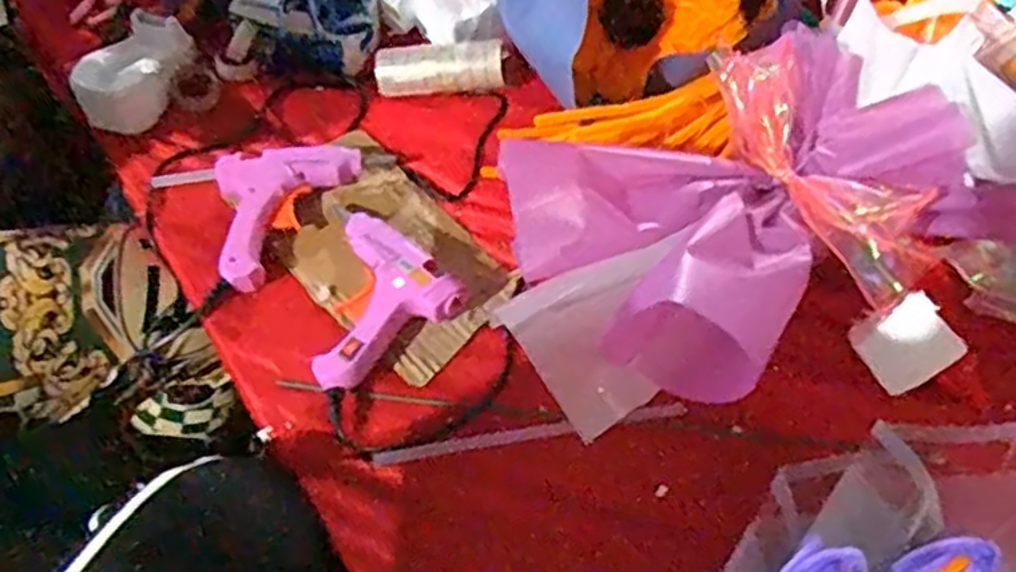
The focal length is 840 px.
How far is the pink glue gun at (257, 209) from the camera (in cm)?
60.2
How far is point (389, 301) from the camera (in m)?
0.536
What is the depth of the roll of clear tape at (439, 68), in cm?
64.9
